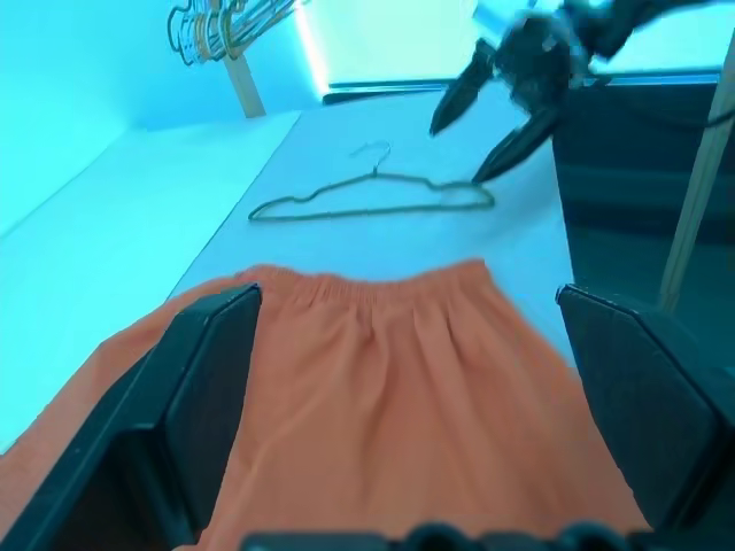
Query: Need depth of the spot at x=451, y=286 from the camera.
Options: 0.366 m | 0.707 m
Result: 0.366 m
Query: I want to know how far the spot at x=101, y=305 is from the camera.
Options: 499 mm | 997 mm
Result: 499 mm
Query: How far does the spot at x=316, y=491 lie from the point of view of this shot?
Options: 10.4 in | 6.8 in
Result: 10.4 in
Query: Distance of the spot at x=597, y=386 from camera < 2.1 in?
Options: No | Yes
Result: No
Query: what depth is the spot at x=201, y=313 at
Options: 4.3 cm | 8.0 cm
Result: 8.0 cm
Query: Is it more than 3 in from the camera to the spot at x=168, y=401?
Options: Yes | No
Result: No
